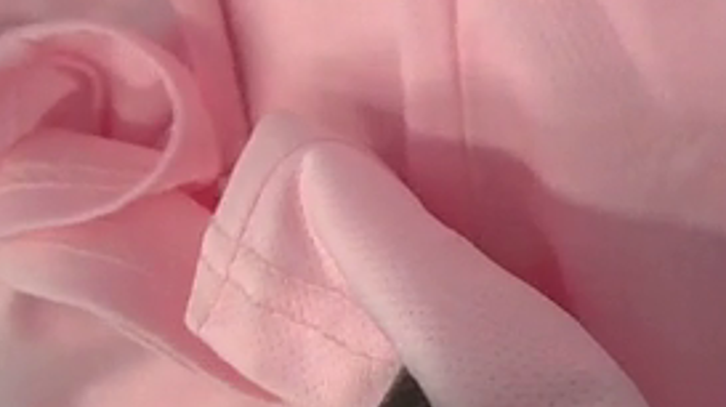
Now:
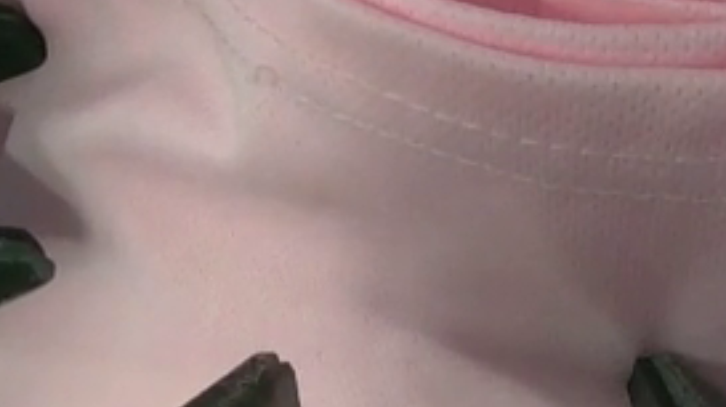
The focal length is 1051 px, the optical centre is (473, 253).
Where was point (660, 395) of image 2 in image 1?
on the gripper
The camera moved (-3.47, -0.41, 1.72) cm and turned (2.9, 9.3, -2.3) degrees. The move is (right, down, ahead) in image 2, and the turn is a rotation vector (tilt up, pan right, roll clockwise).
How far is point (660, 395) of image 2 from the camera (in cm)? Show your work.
Same point in image 1: it moves with the camera, so can't triangulate
Estimated depth ~ 13.2 cm
